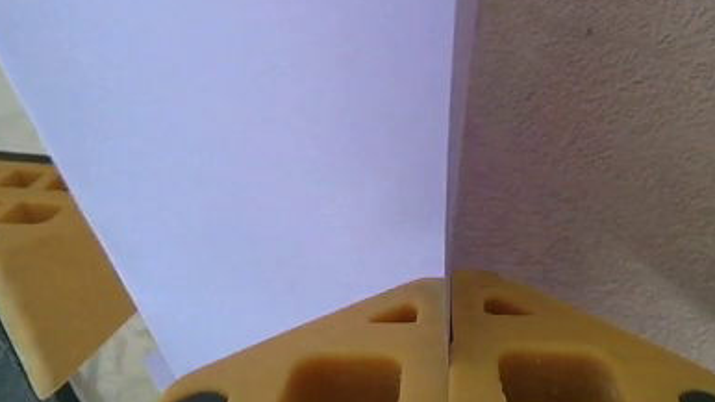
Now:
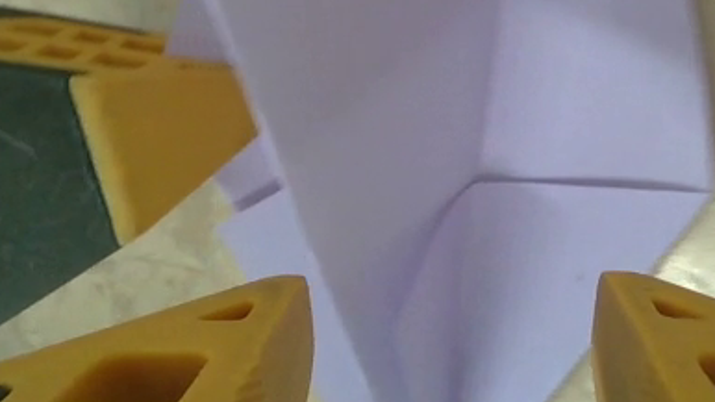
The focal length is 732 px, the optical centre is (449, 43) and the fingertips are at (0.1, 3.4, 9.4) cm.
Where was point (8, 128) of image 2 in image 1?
out of view
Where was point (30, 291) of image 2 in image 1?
out of view
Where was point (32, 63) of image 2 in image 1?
out of view
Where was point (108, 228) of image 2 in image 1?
[25, 383]
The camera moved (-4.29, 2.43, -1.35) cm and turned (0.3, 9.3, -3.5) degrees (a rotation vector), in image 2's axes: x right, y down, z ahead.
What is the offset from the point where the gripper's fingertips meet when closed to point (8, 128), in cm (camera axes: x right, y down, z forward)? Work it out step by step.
Match in image 1: out of view, so can't triangulate
Depth by eye: about 13.5 cm
Right of the camera = (x - centre x) * depth / focal length = (8 - 449) * 13.5 / 732 = -8.1 cm
Down from the camera = (y - centre y) * depth / focal length = (128 - 43) * 13.5 / 732 = 1.6 cm
Offset = (right, down, depth) - fingertips = (-8.1, 1.6, 13.5) - (0.1, 3.4, 9.4) = (-8.2, -1.8, 4.1) cm
Between the fingers? no
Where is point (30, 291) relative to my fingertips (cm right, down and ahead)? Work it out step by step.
Match in image 1: out of view, so can't triangulate
Depth by eye: about 14.3 cm
Right of the camera = (x - centre x) * depth / focal length = (30 - 449) * 14.3 / 732 = -8.2 cm
Down from the camera = (y - centre y) * depth / focal length = (291 - 43) * 14.3 / 732 = 4.8 cm
Offset = (right, down, depth) - fingertips = (-8.2, 4.8, 14.3) - (0.1, 3.4, 9.4) = (-8.3, 1.4, 4.9) cm
Between the fingers? no
